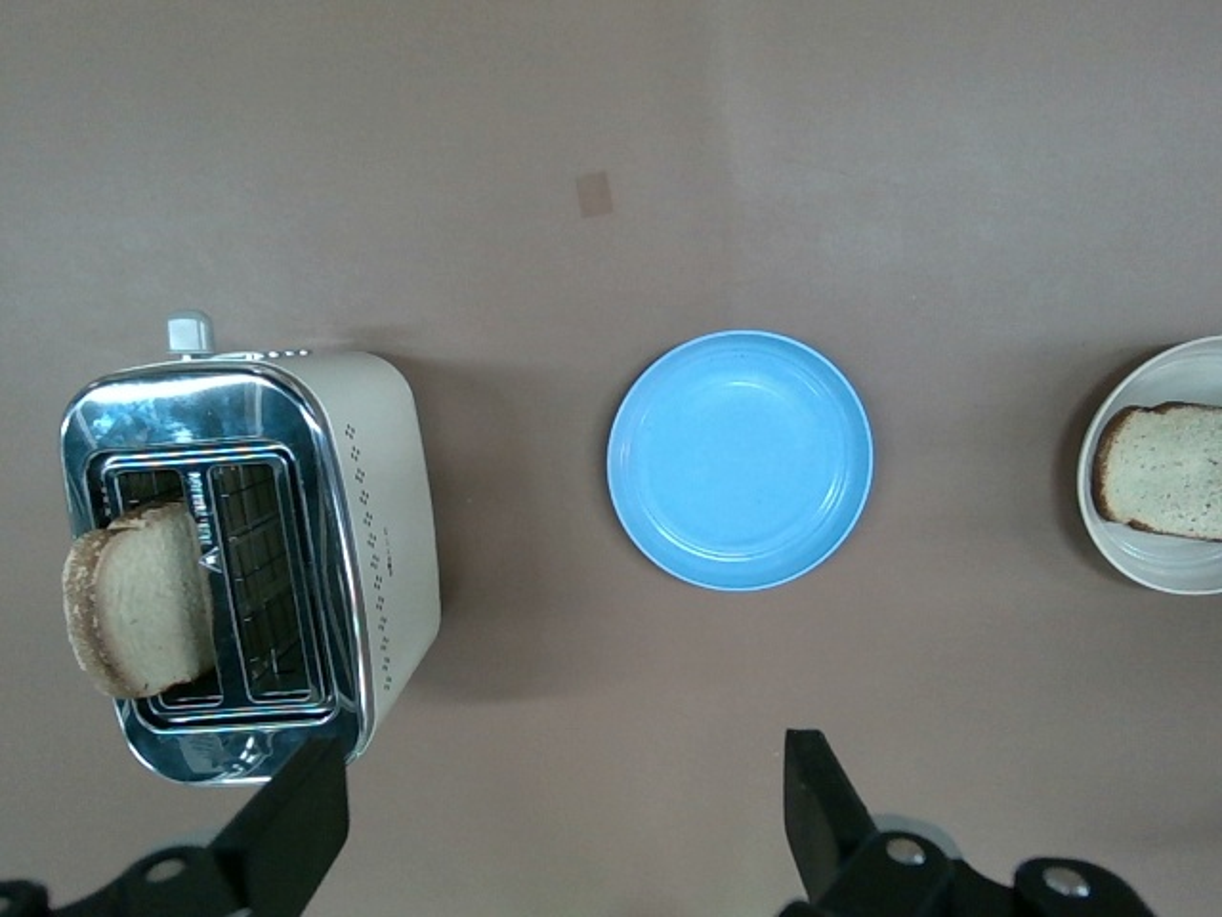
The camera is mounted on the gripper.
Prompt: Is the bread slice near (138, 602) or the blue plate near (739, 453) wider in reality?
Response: The blue plate

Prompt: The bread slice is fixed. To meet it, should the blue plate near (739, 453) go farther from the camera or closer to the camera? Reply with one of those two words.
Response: Closer

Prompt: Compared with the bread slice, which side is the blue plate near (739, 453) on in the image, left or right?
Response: Right

